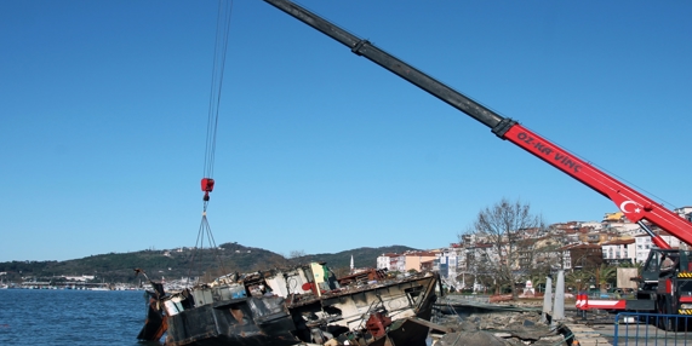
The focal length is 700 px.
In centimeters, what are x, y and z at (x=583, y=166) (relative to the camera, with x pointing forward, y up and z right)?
(2004, 20, 692)

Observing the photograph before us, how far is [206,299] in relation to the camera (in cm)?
2610

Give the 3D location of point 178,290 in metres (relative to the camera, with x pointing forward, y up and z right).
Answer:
(29.35, -4.95, -7.00)

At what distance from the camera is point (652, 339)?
1723 cm

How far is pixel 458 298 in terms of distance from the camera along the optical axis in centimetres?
6193

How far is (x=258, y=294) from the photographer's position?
2680 centimetres

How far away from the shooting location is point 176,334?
88.0 ft

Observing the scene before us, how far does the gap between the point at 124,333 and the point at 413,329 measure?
24119 mm

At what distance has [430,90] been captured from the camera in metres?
22.1

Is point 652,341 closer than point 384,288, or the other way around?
point 652,341

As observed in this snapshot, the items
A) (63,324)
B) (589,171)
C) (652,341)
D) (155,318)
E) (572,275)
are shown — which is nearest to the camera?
(652,341)

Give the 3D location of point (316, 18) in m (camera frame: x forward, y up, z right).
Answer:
(23.45, 5.16, -0.97)

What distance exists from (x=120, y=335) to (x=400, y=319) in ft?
73.1

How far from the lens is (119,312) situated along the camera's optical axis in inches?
2862

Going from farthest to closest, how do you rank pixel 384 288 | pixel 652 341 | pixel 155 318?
pixel 155 318, pixel 384 288, pixel 652 341

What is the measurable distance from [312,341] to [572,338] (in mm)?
8926

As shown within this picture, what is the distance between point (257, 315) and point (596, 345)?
455 inches

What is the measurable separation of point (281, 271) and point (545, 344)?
10.7 m

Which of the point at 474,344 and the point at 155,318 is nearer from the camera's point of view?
the point at 474,344

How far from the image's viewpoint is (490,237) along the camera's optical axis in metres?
64.2

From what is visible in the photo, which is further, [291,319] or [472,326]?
[472,326]

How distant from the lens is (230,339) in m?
24.0

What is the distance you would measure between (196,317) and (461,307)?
26253 mm
